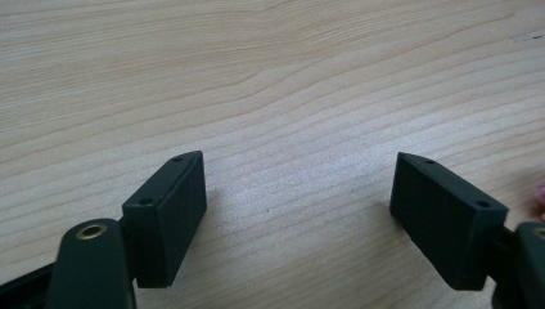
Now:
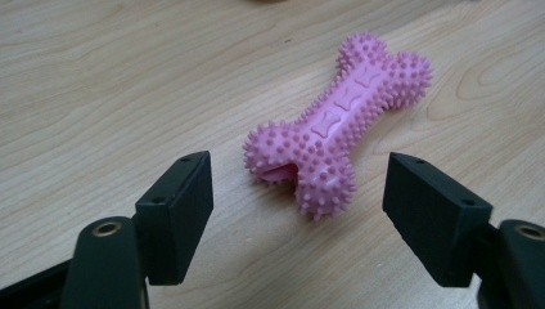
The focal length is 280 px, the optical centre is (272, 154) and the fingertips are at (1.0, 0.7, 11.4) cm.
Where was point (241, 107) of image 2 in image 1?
[487, 114]
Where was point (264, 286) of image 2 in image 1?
out of view
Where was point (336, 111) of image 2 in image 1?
out of view
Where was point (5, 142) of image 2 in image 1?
[182, 94]
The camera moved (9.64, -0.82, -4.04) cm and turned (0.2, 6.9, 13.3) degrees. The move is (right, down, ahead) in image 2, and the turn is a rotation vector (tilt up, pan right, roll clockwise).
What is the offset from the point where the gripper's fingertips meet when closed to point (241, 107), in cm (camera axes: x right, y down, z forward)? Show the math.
Match in image 1: (487, 114)
Lens distortion: small
With the camera's turn undone = (487, 114) rotated by (-0.2, -6.9, -13.3) degrees = (425, 77)
Parallax in x = 425 − 241 = 184 px
Pixels from centre = 425 − 272 = 153 px
Depth = (focal length × move right − pixels from centre × move ahead) / parallax = (280 × 9.64 − 153 × (-4.04)) / 184 = (2699.2 − (-618.12)) / 184 = 3317.32 / 184 = 18.0 cm
Right of the camera = (x − centre x) × depth / focal length = (241 − 272) × 18.0 / 280 = -2.0 cm
Down from the camera = (y − centre y) × depth / focal length = (107 − 154) × 18.0 / 280 = -3.0 cm
From the fingertips = (right, down, depth) − fingertips = (-2.0, -3.0, 18.0) − (1.0, 0.7, 11.4) = (-3.0, -3.7, 6.6) cm
Between the fingers? no
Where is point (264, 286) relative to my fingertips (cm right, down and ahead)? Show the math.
Match in image 1: out of view, so can't triangulate
Depth by eye ≈ 12.7 cm
Right of the camera = (x − centre x) × depth / focal length = (264 − 272) × 12.7 / 280 = -0.4 cm
Down from the camera = (y − centre y) × depth / focal length = (286 − 154) × 12.7 / 280 = 6.0 cm
From the fingertips = (right, down, depth) − fingertips = (-0.4, 6.0, 12.7) − (1.0, 0.7, 11.4) = (-1.4, 5.3, 1.3) cm
Between the fingers? no
